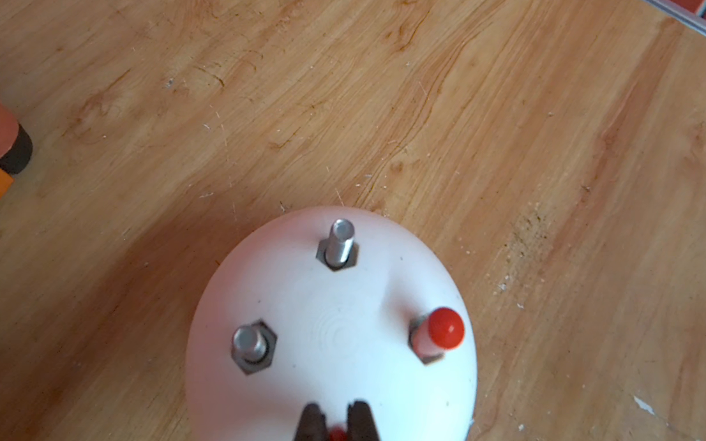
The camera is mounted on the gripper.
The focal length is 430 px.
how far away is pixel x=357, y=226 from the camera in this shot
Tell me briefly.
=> Somewhere near 17.9 cm.
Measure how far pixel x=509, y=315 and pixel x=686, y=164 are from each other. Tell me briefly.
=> Best guess: 18.3 cm.
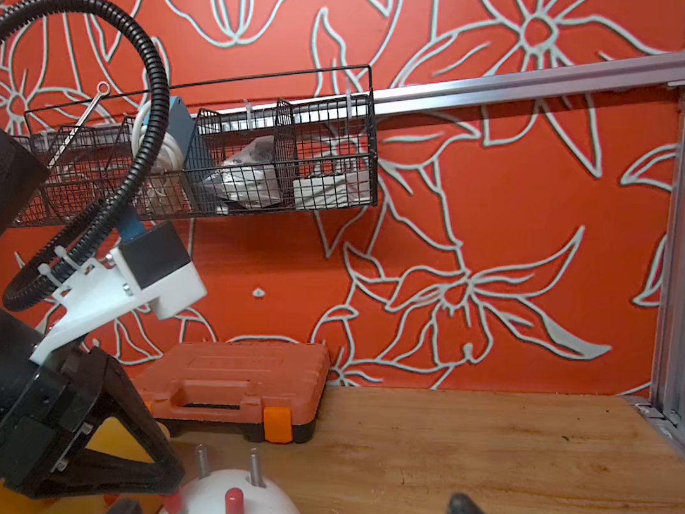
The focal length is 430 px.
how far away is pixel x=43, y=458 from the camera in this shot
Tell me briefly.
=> Somewhere near 20.6 cm.
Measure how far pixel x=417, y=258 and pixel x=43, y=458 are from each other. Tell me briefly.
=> Best guess: 57.3 cm.
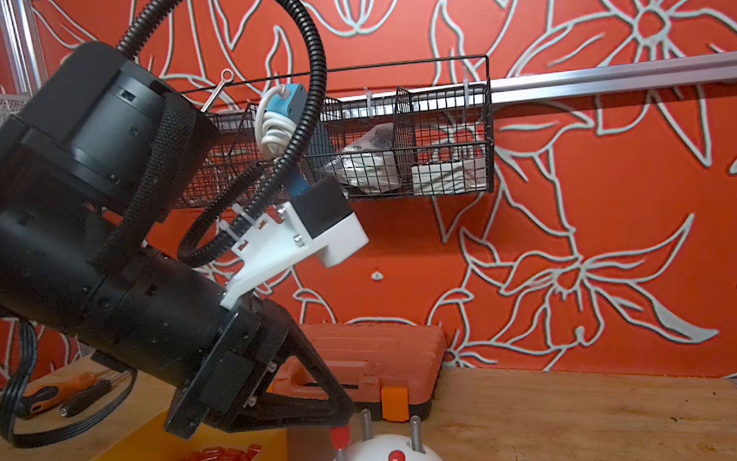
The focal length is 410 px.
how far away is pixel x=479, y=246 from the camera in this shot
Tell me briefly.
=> Somewhere near 68.1 cm.
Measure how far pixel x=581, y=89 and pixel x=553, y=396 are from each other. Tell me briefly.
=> Best guess: 41.3 cm.
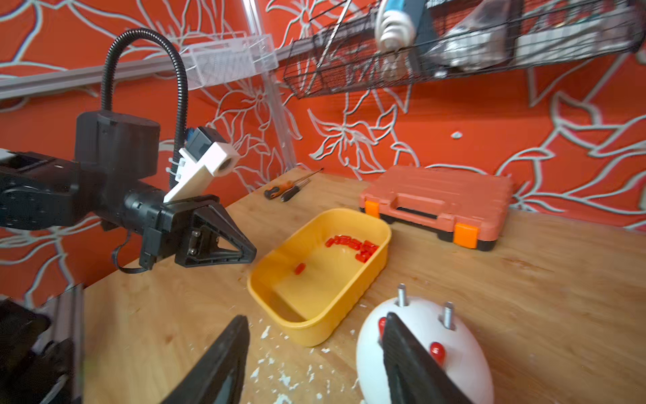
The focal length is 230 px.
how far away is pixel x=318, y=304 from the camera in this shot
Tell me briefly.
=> Somewhere near 37.9 cm.
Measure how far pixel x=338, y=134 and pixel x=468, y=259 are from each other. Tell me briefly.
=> Best guess: 52.0 cm.
